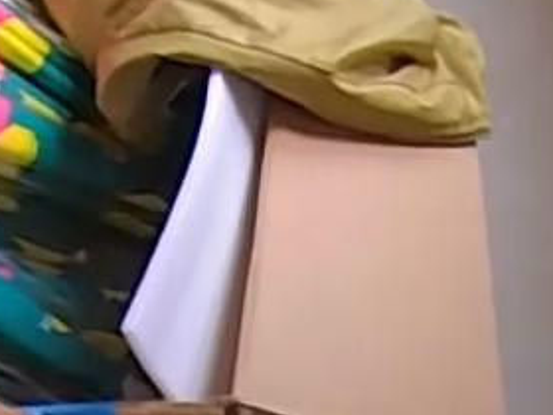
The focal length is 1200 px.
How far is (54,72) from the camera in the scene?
1.115 m

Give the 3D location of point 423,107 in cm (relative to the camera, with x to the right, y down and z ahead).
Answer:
(12.6, -8.6, 102.7)

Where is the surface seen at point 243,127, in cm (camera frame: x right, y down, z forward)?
(-2.6, -6.4, 97.5)

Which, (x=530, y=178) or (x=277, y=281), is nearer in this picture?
(x=277, y=281)

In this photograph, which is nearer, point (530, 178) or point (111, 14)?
point (111, 14)

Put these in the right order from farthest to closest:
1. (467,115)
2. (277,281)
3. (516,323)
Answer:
(516,323)
(467,115)
(277,281)

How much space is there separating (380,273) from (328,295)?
2.00 inches

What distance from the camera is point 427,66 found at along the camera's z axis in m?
1.076

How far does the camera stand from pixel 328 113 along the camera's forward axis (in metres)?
0.995

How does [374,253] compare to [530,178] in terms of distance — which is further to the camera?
[530,178]

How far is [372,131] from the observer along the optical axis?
1.021 m

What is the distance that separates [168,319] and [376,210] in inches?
9.89

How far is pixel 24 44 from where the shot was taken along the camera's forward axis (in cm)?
110.4

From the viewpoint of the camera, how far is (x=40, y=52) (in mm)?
1109

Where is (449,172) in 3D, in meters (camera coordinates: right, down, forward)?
(0.151, -0.030, 1.044)

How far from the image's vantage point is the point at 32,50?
1104 mm

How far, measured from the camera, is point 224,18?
98.8cm

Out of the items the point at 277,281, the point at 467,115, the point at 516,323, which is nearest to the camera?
the point at 277,281

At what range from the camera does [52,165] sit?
1.062 meters

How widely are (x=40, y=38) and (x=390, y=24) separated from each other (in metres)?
0.323

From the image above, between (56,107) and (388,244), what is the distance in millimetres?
335

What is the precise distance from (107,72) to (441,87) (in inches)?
11.28

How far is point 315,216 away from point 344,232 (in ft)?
0.090
